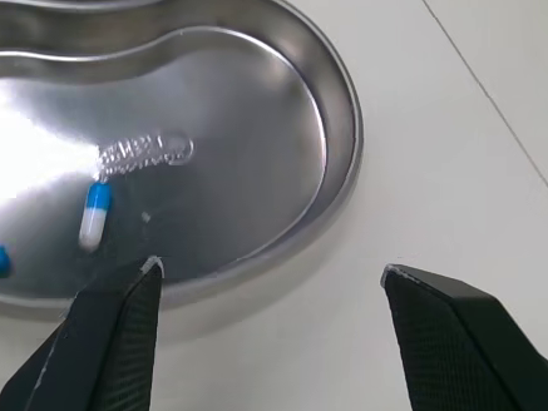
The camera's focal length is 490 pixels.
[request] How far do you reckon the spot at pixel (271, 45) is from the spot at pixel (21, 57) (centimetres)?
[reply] Roughly 9.8 cm.
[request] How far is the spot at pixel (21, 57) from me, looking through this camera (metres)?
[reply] Roughly 0.170 m.
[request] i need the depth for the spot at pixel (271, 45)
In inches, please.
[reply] Approximately 8.3 in.
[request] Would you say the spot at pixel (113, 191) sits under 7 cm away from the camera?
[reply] No.
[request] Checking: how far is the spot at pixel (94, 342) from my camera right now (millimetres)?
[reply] 63 mm, roughly.
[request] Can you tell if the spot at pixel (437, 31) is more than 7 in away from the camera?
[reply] Yes.
